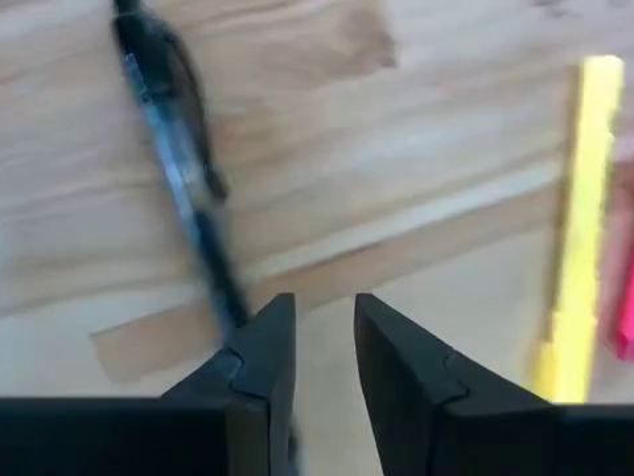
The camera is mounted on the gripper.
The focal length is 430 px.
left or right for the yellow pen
Right.
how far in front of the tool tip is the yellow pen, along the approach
Approx. 0.6 in.
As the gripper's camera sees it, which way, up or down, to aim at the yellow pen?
Down.
